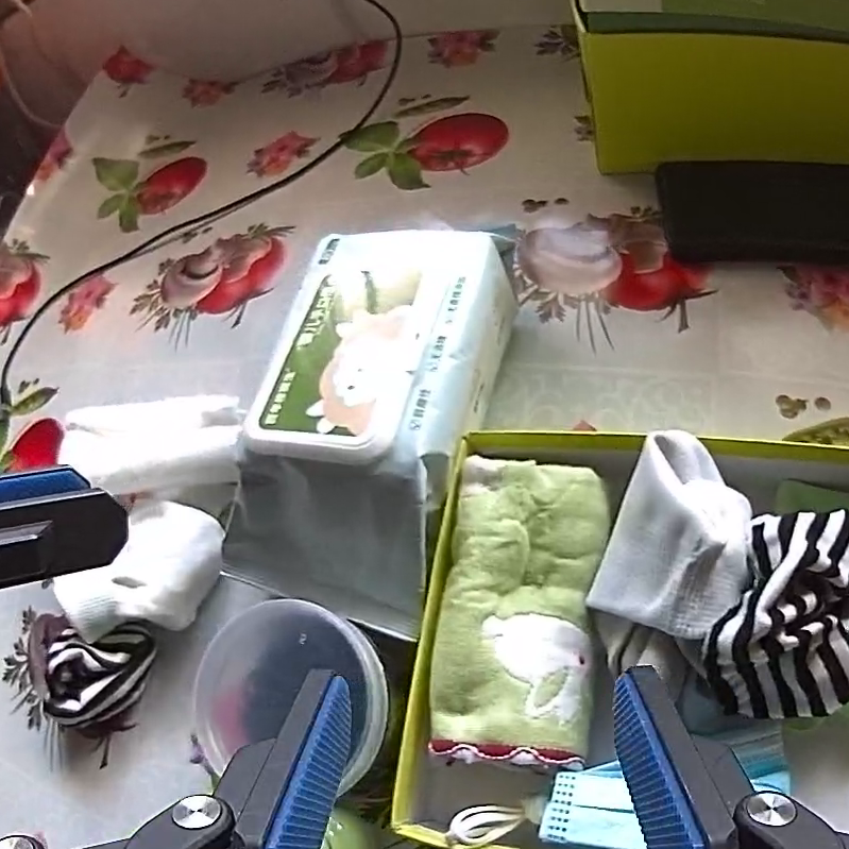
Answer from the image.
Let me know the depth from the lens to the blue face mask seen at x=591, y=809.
0.190 meters

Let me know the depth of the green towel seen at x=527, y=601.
0.225 meters

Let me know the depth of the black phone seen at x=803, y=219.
0.288 meters

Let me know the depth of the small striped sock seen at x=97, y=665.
0.260 meters

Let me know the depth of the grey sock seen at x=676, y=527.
0.192 meters

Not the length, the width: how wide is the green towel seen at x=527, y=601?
0.052 meters

